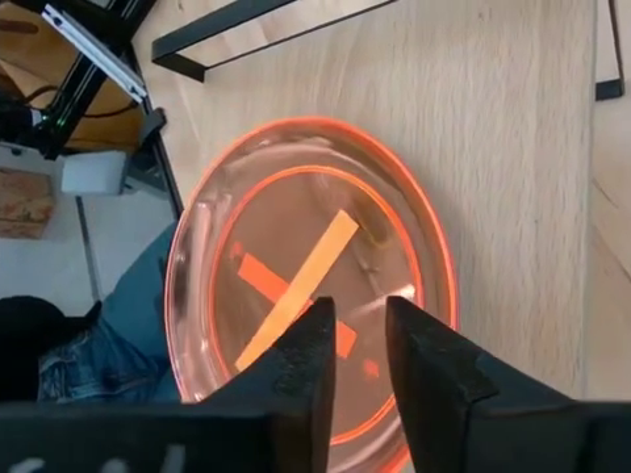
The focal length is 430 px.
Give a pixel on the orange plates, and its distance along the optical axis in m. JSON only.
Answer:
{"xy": [300, 263], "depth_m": 0.191}

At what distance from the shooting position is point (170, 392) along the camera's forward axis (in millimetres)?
674

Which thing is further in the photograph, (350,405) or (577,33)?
(350,405)

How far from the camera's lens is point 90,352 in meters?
0.693

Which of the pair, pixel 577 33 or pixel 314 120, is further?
pixel 314 120

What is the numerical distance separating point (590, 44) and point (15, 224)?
140.43 inches

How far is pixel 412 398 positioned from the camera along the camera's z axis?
0.085 metres

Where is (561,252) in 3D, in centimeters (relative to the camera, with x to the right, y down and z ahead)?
(7.7, 0.5, 13.0)

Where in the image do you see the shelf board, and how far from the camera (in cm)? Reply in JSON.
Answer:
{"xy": [512, 157], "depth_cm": 14.1}

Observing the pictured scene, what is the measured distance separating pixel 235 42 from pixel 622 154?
23.1 cm

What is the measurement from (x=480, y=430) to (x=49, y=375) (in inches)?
30.07

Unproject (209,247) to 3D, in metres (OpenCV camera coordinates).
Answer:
(-0.054, 0.006, 0.220)

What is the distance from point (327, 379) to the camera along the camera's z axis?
7.8cm

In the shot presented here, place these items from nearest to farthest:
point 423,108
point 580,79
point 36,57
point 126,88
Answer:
point 580,79 → point 423,108 → point 126,88 → point 36,57

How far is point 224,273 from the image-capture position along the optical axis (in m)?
0.219

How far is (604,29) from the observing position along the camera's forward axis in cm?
25.4

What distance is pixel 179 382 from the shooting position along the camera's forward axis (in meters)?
0.213

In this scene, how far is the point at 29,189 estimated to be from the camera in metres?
3.004

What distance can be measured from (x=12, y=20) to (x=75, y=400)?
874mm
